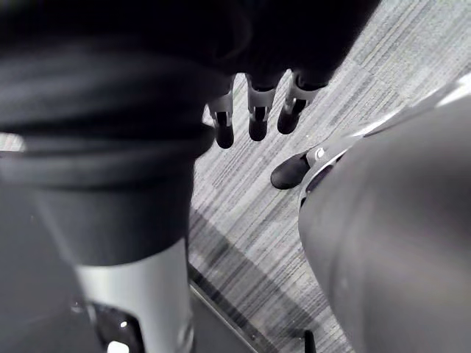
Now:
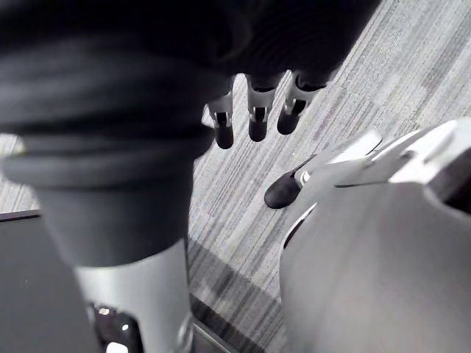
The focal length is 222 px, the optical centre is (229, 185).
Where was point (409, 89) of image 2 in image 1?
[437, 86]
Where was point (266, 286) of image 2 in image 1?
[259, 261]
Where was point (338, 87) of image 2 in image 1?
[366, 71]
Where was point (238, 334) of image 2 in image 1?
[226, 302]
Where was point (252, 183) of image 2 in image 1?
[261, 160]
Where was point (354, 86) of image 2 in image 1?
[382, 73]
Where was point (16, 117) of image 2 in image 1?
on the gripper
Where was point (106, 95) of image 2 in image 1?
on the gripper
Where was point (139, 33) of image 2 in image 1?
on the gripper
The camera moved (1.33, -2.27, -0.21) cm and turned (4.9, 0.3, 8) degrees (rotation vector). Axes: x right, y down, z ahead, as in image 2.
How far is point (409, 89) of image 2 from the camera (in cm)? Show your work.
Same point in image 1: (437, 86)
Lens distortion: small
Corrected for the turn = (437, 86) rotated by (-4.9, -0.3, -8) degrees = (413, 82)
Shift in y = 82 - 89 = -7 px, too small to triangulate
Estimated depth ≈ 54.0 cm
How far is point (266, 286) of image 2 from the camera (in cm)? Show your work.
Same point in image 1: (259, 261)
Lens distortion: small
Corrected for the turn = (259, 261) rotated by (-4.9, -0.3, -8) degrees = (271, 278)
Shift in y = 278 - 286 = -8 px, too small to triangulate
Estimated depth ≈ 63.0 cm
